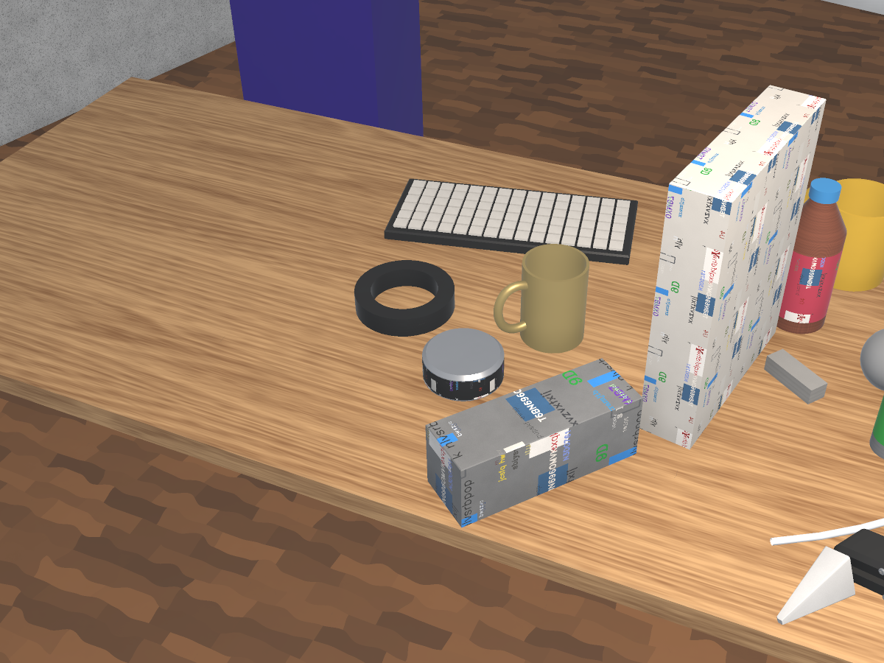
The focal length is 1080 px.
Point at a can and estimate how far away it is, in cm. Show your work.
Pixel: (462, 365)
Edges: (422, 364), (503, 364)
Span in pixels = 503 - 422 = 81 px
True span ~ 8.3 cm
Depth = focal length * true span / span in pixels = 1080 * 8.3 / 81 = 110.7 cm
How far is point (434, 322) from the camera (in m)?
1.20
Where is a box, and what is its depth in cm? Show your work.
Pixel: (532, 440)
Edges: (429, 482), (639, 394)
Span in pixels = sqrt((639 - 429)**2 + (482 - 394)**2) = 228 px
True span ~ 21.0 cm
Depth = focal length * true span / span in pixels = 1080 * 21.0 / 228 = 99.5 cm
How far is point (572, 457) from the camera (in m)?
1.00
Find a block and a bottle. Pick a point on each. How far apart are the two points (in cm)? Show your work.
Block: at (795, 376), depth ~ 110.2 cm
Bottle: at (814, 260), depth ~ 112.6 cm
Difference in the image plane ~ 12.3 cm
Depth difference = 112.6 - 110.2 = 2.4 cm
Straight-line distance = sqrt(difference in the image plane**2 + depth difference**2) = sqrt(12.3**2 + 2.4**2) = 12.5 cm
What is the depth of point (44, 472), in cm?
204.8
